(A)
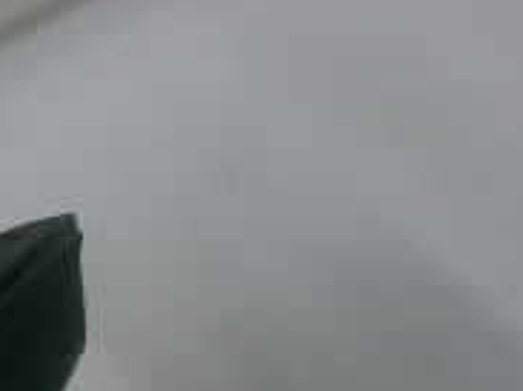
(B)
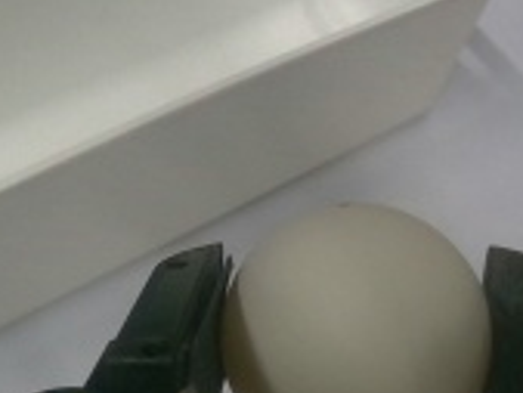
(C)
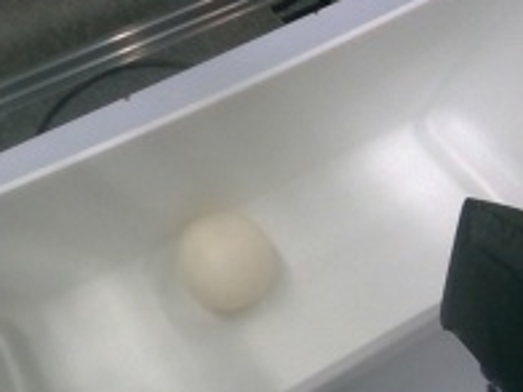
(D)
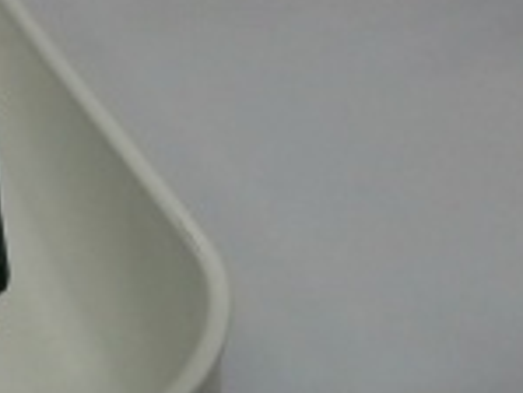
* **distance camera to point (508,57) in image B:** 14 inches
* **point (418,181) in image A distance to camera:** 10 inches
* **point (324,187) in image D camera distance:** 10 inches
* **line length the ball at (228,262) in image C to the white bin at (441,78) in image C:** 5 inches
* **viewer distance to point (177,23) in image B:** 13 inches
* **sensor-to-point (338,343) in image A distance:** 9 inches
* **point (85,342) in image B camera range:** 10 inches
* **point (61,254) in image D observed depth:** 9 inches
